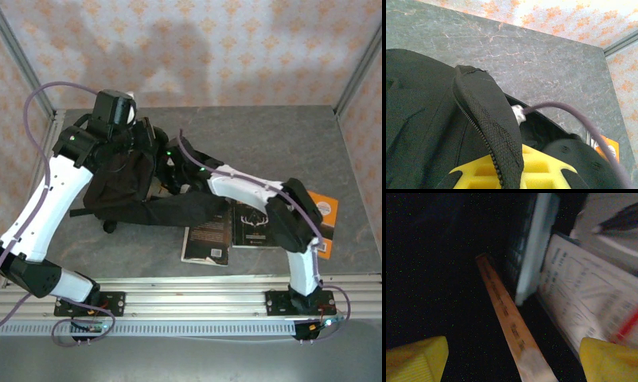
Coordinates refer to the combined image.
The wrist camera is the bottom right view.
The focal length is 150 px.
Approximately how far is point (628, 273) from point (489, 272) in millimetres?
122

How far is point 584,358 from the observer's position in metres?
0.088

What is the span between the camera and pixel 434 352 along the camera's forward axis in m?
0.079

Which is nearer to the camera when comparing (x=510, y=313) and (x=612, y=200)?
(x=612, y=200)

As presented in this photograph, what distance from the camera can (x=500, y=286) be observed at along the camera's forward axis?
0.473 feet

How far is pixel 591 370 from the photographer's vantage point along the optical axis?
3.16 inches

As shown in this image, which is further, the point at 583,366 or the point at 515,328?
the point at 515,328

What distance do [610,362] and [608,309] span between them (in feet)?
0.105

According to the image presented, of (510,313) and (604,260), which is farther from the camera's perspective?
(510,313)

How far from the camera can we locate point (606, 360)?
0.223 feet

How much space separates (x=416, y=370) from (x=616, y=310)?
4.01 inches

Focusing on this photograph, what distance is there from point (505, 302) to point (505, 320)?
1.6cm

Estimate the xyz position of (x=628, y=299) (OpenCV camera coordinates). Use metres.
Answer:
(0.058, 0.007, 0.077)

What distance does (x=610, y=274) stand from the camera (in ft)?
0.279

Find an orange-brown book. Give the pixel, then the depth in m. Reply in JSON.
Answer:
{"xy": [506, 324], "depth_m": 0.117}

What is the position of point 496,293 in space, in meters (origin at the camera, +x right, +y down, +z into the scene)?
(-0.016, 0.006, 0.141)

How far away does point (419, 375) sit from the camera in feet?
0.221

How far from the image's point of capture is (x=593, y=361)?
0.078 metres
